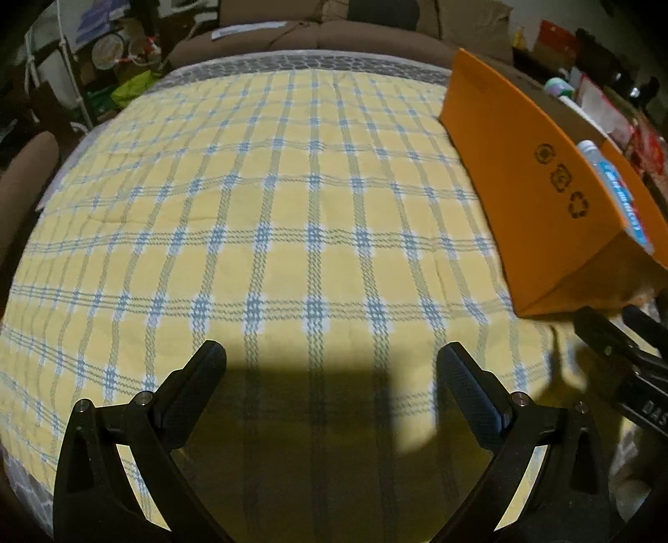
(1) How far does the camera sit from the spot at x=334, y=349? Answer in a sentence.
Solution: The range from the camera to the spot at x=334, y=349 is 4.5 in.
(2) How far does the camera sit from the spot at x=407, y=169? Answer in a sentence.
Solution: The range from the camera to the spot at x=407, y=169 is 7.3 in.
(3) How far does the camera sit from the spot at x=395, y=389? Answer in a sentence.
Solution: The range from the camera to the spot at x=395, y=389 is 4.2 in.
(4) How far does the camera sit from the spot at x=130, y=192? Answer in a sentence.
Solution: The range from the camera to the spot at x=130, y=192 is 6.3 in.
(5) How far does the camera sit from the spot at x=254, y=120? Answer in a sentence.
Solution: The range from the camera to the spot at x=254, y=120 is 8.3 in.
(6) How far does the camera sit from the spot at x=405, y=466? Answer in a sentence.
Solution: The range from the camera to the spot at x=405, y=466 is 3.4 in.
